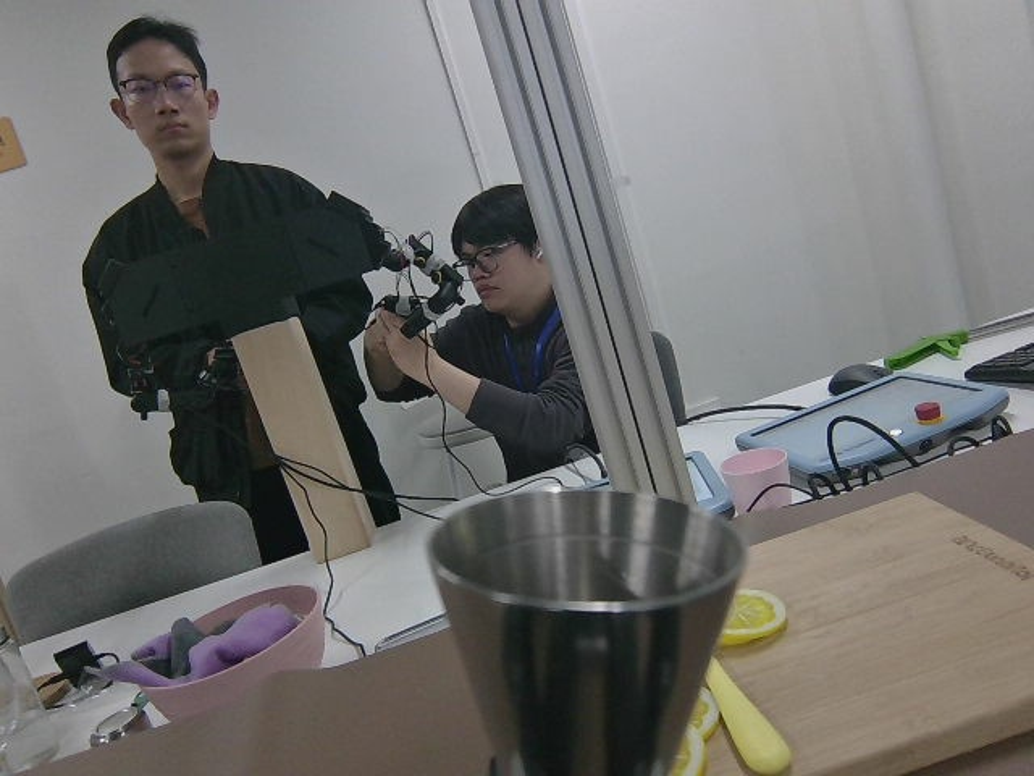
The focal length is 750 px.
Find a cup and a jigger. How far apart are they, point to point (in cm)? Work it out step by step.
Cup: at (752, 469), depth ≈ 85.6 cm
Jigger: at (575, 626), depth ≈ 15.4 cm
Gap across the image ≈ 25.8 cm
Depth gap = 85.6 - 15.4 = 70.2 cm
Total distance = √(gap across the image² + depth gap²) = √(25.8² + 70.2²) = 74.8 cm
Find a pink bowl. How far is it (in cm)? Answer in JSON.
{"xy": [299, 650], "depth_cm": 76.2}
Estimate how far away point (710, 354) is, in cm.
262.4
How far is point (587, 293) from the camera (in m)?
0.58
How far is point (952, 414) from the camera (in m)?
0.94
